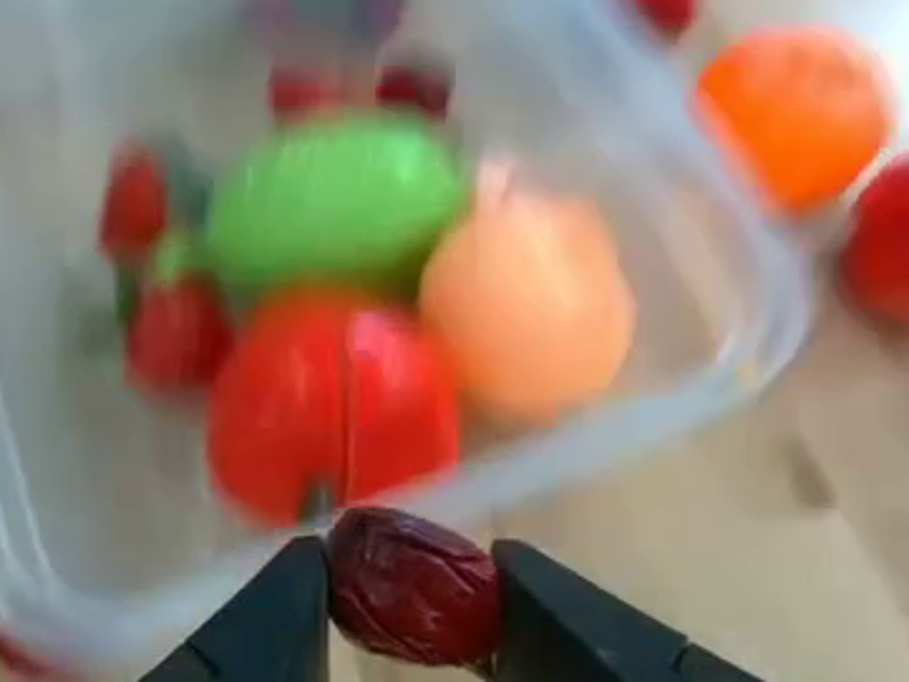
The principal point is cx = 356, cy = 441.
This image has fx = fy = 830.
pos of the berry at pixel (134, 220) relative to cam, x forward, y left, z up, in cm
[22.2, 5.9, 5.8]

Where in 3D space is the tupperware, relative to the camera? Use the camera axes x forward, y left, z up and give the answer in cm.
[28.2, 10.9, 12.5]

